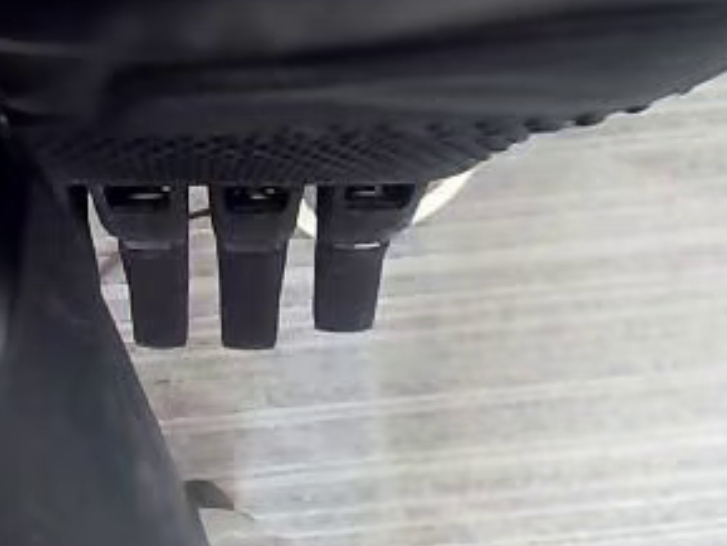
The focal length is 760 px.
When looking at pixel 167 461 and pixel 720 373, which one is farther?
pixel 720 373

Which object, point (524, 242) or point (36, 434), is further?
point (524, 242)

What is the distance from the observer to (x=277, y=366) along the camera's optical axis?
0.575 m

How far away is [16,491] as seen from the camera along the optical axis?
5.8cm

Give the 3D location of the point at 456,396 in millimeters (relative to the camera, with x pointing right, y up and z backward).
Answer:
(67, -94, -601)

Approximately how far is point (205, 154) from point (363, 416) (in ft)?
1.706

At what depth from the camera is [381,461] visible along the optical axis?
58.6 cm

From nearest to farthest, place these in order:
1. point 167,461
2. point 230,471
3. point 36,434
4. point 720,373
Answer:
1. point 36,434
2. point 167,461
3. point 230,471
4. point 720,373

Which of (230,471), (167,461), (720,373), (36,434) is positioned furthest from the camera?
(720,373)

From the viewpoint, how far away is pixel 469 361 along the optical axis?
605mm

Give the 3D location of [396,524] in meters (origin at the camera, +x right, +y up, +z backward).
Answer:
(0.022, -0.189, -0.585)

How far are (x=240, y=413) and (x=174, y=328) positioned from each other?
0.409 m

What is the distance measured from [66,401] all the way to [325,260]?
0.096 meters

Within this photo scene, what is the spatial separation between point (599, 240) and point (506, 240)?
70 mm

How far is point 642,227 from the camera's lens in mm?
639

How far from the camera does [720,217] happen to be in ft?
2.138

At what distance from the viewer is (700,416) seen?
63.7 cm

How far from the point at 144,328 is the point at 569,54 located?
0.400ft

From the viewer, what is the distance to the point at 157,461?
7.8 centimetres

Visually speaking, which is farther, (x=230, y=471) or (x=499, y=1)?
(x=230, y=471)

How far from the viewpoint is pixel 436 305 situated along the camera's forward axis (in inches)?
23.73

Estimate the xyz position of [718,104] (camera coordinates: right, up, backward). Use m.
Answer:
(0.261, 0.128, -0.658)
